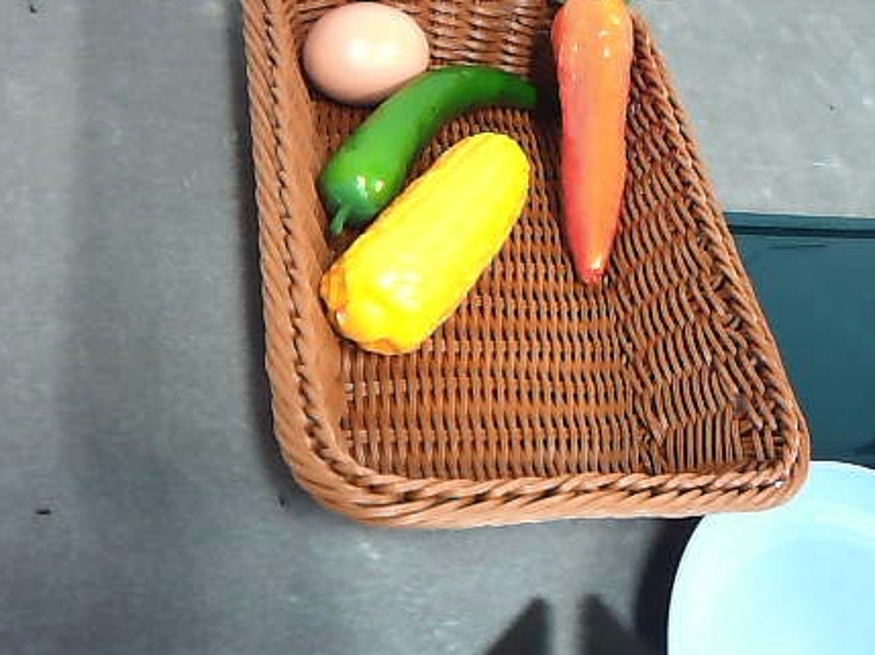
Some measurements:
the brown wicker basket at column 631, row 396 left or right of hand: right
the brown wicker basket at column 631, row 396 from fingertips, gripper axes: right: 2.6 cm, down: 6.9 cm, forward: 27.3 cm
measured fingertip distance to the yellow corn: 23.2 cm
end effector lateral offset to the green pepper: left: 8.3 cm
